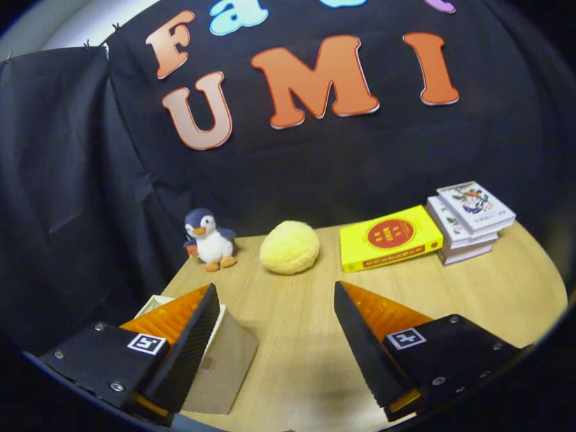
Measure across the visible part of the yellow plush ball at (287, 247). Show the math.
Real size ≈ 15.6 cm
Edges: (260, 247), (319, 247)
Apparent size = 319 - 260 = 59 px
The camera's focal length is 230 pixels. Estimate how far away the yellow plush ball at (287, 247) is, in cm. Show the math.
Depth = focal length × real size / apparent size = 230 × 15.6 / 59 = 60.8 cm
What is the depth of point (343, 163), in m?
0.72
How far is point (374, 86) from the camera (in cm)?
58.5
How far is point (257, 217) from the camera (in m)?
0.92
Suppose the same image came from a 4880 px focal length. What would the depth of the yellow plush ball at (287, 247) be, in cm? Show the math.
Depth = focal length × real size / apparent size = 4880 × 15.6 / 59 = 1290.3 cm
